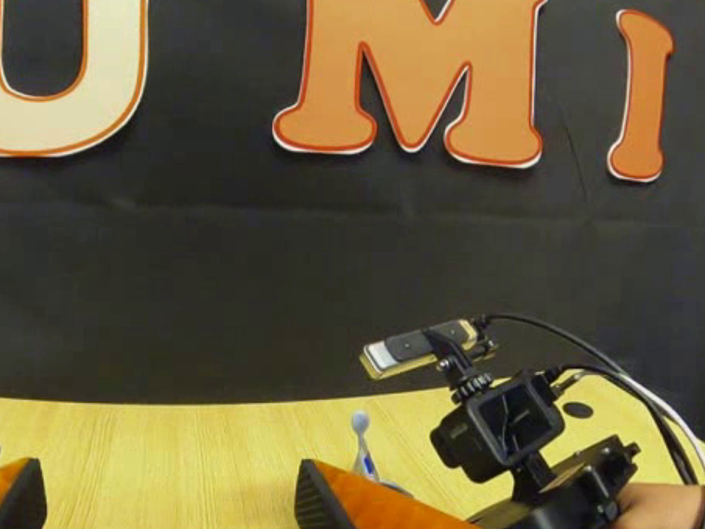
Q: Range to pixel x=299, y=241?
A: roughly 58.4 cm
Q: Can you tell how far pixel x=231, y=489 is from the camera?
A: roughly 49.4 cm
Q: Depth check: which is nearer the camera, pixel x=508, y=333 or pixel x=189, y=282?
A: pixel x=189, y=282
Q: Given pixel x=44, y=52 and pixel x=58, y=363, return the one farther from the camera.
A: pixel x=58, y=363
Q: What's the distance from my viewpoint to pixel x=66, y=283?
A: roughly 50.7 cm
